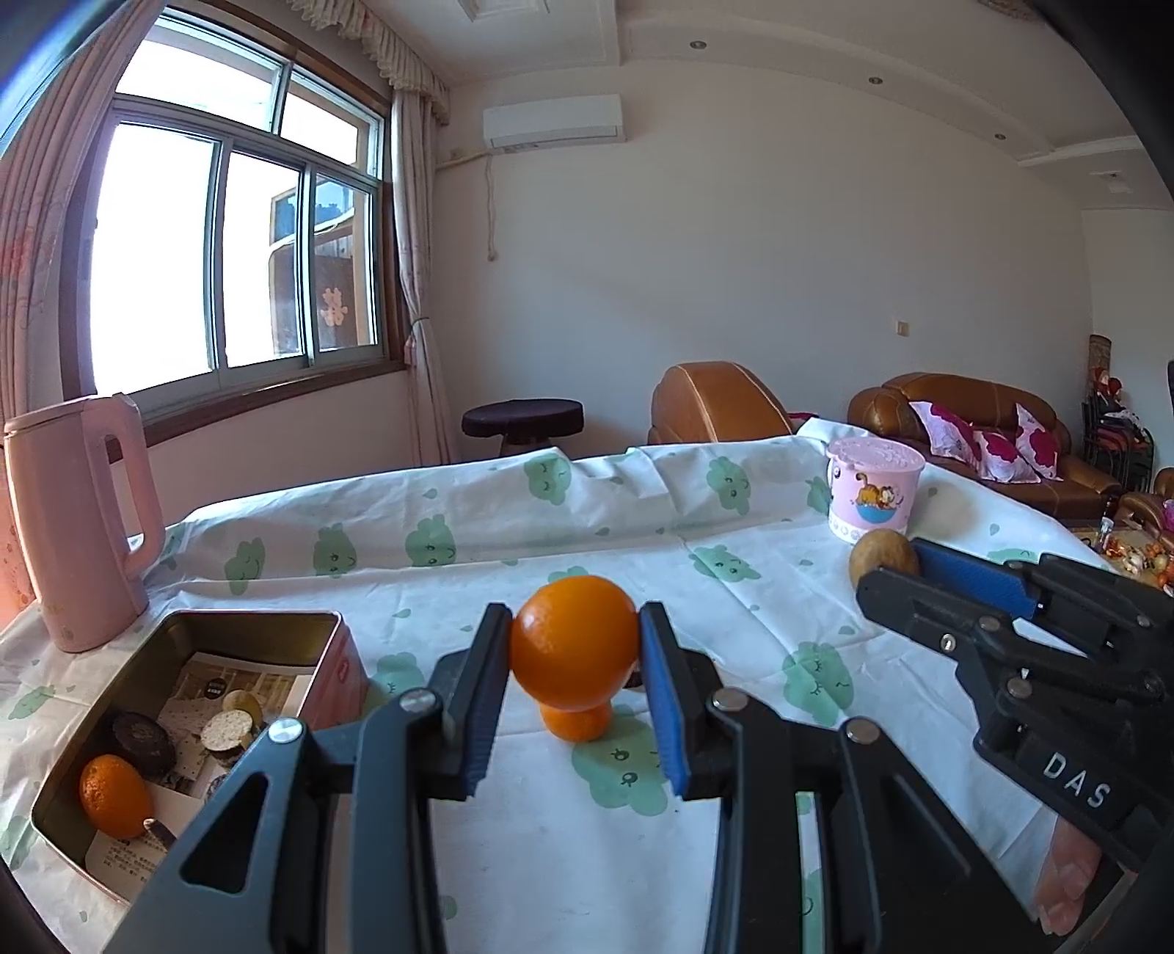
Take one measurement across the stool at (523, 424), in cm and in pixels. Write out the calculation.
True size: about 55.0 cm
Opposite edges: (467, 435), (583, 413)
Size in the image = sqrt((583 - 467)^2 + (435 - 413)^2) = 118 px
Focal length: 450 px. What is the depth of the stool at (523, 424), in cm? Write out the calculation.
Distance = focal length * true size / size in the image = 450 * 55.0 / 118 = 209.7 cm
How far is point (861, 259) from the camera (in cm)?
196.9
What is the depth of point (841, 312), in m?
2.118
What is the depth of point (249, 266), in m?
1.137
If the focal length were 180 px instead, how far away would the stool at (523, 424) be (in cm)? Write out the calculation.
Distance = focal length * true size / size in the image = 180 * 55.0 / 118 = 83.9 cm
